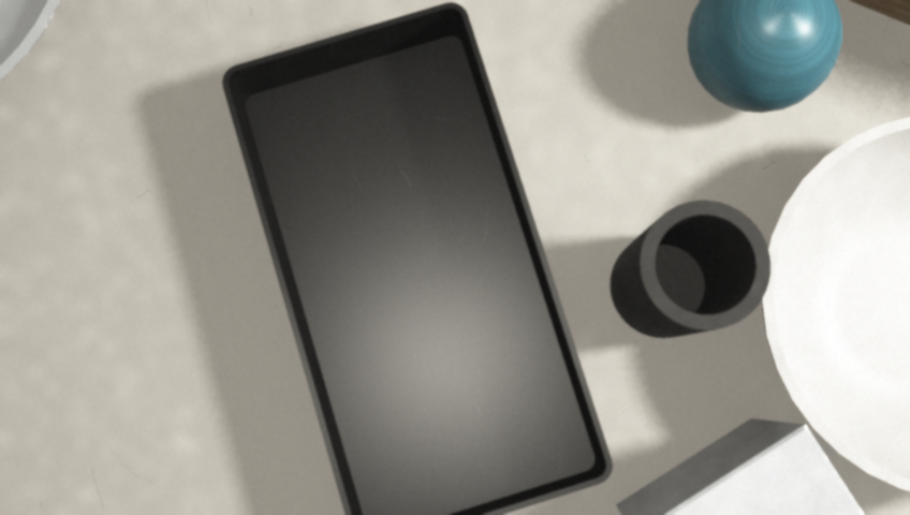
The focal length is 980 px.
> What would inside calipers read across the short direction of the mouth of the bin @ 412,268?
approximately 3 in
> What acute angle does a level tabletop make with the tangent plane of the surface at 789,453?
approximately 0°
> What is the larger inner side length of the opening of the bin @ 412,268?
approximately 6 in
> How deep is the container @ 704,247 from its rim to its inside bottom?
approximately 2 in
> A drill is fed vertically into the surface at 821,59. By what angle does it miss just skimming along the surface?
approximately 40°
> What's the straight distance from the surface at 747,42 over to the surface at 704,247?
approximately 2 in
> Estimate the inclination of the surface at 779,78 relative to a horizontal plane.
approximately 50°
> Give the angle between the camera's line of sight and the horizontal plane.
approximately 83°
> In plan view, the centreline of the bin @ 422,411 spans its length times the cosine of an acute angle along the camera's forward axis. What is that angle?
approximately 16°
